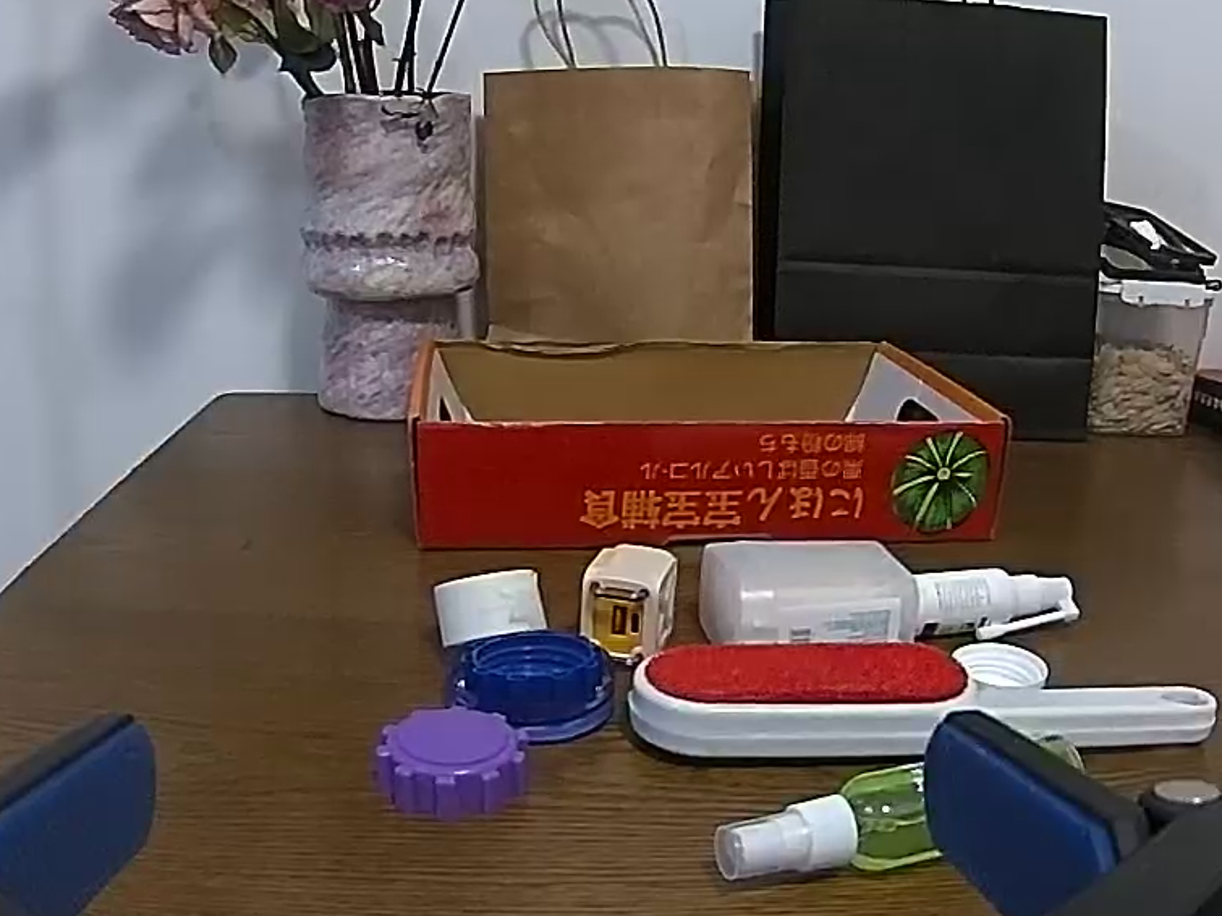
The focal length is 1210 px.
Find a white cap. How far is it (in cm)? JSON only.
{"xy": [489, 604], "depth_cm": 48.7}
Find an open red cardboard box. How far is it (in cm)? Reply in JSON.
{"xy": [680, 479], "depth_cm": 62.8}
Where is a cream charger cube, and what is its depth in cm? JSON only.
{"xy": [627, 604], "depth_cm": 49.7}
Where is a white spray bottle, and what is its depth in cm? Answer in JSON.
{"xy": [874, 593], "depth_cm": 49.2}
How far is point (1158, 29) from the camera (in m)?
0.90
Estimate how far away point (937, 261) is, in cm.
84.3
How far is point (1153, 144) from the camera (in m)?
0.92
